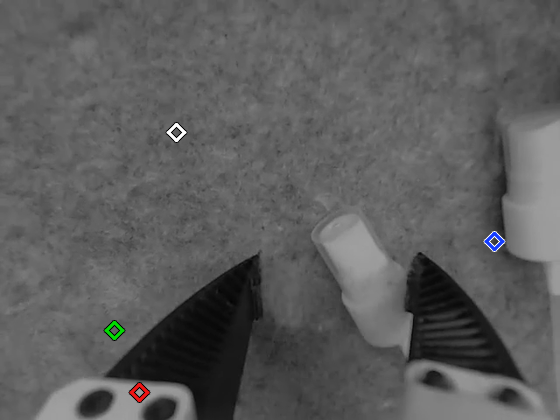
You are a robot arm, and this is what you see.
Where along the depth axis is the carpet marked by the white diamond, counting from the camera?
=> Roughly 127 mm.
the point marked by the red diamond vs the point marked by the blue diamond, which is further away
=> the point marked by the blue diamond
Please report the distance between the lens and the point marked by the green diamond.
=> 146 mm.
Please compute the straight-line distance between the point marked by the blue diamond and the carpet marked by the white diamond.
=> It comes to 118 mm.
